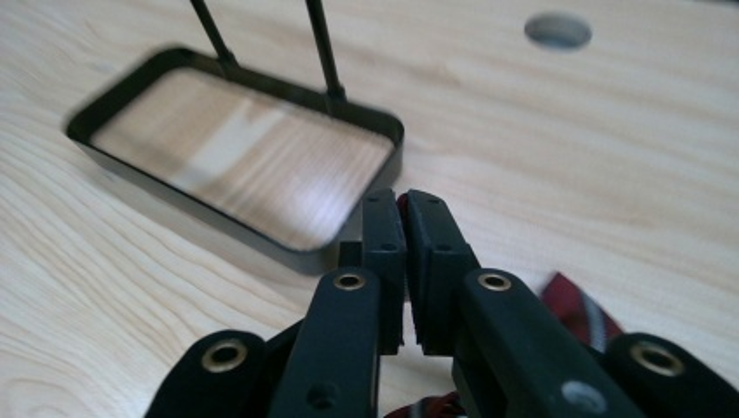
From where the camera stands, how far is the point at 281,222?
0.207 metres

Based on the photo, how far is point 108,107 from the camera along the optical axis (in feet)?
0.838

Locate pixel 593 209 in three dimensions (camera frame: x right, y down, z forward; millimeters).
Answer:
(122, 1, 205)

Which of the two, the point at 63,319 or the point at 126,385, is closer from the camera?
the point at 126,385

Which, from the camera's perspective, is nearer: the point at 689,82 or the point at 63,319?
the point at 63,319

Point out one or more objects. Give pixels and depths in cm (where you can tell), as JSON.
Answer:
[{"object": "tray", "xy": [394, 145]}, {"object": "dark red striped cloth", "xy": [577, 312], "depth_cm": 16.2}]

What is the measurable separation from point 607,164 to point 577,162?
0.054 feet

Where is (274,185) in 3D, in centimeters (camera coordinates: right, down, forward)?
(-5.5, -1.3, 21.9)

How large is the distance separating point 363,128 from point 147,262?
0.146 m

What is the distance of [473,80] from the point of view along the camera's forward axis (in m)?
0.268

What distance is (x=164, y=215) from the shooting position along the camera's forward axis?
225 millimetres

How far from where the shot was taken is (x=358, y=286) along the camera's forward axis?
0.070 m

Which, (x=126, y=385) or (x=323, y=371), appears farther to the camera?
(x=126, y=385)

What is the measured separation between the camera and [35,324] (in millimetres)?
194

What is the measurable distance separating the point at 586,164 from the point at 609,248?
0.055m

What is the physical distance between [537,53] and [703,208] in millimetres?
150

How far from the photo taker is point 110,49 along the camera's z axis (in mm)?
329

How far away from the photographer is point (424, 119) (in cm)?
25.1
